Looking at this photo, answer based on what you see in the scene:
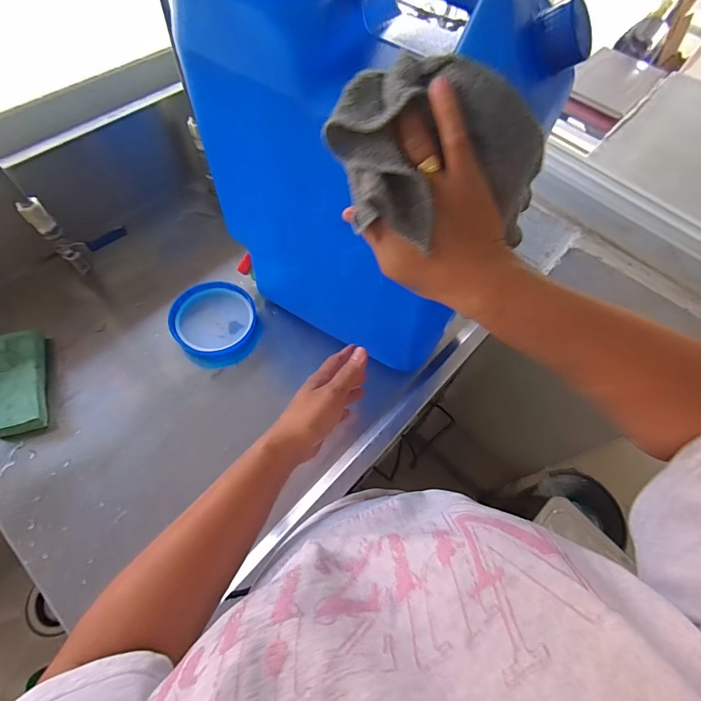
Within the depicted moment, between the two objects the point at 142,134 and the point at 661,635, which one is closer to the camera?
the point at 661,635

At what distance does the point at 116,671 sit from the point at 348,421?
365 mm

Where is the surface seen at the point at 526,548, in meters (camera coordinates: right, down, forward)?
(0.096, 0.108, 0.215)

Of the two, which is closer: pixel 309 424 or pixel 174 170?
pixel 309 424

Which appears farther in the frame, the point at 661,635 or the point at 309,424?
the point at 309,424

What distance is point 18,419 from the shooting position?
49.0 cm

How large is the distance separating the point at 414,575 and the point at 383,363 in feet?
1.183

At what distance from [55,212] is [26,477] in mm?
356

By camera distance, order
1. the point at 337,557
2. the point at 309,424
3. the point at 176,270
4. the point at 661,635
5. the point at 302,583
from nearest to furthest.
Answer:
the point at 661,635
the point at 302,583
the point at 337,557
the point at 309,424
the point at 176,270

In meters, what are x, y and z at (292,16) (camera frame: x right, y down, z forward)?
(-0.041, -0.237, 0.280)

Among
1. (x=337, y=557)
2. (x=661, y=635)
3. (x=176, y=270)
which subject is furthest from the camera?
(x=176, y=270)

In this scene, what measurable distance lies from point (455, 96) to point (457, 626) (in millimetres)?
307

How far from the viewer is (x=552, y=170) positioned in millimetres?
569

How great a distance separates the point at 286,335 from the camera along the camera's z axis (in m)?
0.606

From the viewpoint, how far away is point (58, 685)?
24.4cm

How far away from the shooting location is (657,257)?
0.540 meters

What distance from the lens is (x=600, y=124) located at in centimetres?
123.3

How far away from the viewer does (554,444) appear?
931mm

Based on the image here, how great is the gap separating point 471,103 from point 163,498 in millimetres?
522

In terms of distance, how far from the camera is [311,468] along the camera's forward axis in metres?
0.544

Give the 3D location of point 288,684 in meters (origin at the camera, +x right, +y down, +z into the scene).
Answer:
(-0.028, 0.152, 0.179)

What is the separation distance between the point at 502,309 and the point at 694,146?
94.7 cm

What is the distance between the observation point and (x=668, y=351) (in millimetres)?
265
